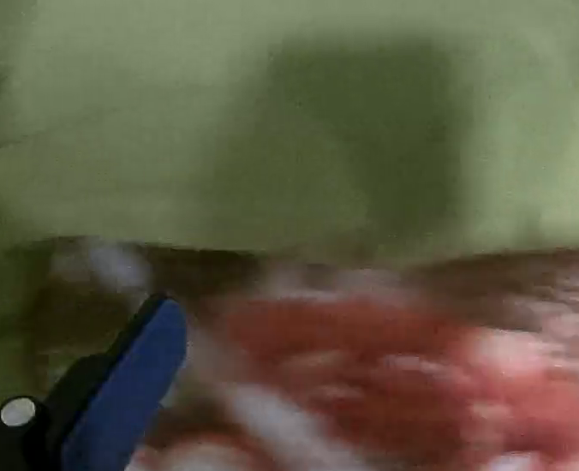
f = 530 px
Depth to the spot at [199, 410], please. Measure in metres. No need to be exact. 0.19 metres.
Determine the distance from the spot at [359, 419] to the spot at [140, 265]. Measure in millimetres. 103 millimetres.
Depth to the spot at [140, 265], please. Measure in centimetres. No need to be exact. 21 centimetres.
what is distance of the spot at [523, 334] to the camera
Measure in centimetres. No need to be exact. 19 centimetres.
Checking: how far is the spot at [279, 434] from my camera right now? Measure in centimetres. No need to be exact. 19 centimetres.
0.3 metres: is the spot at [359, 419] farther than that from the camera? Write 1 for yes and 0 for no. 0
